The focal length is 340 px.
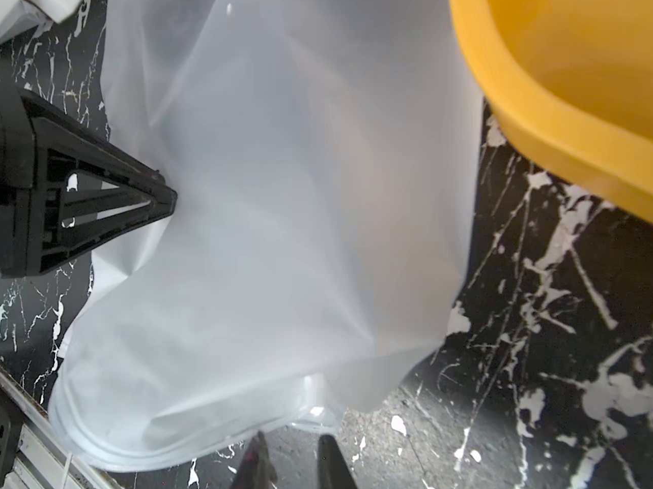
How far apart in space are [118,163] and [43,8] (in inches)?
2.24

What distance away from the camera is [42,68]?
0.272 m

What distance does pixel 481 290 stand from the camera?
14.8 cm

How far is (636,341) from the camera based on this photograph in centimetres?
13.1

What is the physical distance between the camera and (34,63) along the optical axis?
0.905 feet

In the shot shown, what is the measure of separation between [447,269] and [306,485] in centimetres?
12.3

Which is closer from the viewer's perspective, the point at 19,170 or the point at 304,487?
the point at 19,170

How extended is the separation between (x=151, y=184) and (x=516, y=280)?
0.573ft

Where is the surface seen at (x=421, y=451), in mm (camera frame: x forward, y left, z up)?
(152, -41, -86)

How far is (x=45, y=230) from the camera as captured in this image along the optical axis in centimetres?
13.6

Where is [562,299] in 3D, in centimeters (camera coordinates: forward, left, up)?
(13.9, -8.9, -2.0)

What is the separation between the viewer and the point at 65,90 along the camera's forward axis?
0.258 meters

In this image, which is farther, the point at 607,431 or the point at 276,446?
the point at 276,446

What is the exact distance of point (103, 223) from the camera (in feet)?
0.535

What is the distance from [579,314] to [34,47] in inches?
16.34

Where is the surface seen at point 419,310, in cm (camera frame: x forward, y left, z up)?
(15.6, -4.1, -2.8)

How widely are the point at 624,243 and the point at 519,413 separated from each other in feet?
0.230

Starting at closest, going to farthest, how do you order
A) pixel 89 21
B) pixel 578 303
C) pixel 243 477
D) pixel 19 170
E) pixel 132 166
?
pixel 243 477, pixel 19 170, pixel 578 303, pixel 132 166, pixel 89 21

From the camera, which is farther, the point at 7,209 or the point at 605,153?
the point at 7,209

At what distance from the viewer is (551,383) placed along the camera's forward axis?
0.138 metres

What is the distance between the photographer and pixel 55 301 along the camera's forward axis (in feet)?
0.824

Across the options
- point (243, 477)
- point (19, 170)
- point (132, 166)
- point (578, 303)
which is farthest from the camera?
point (132, 166)

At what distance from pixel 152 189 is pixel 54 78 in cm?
18.9
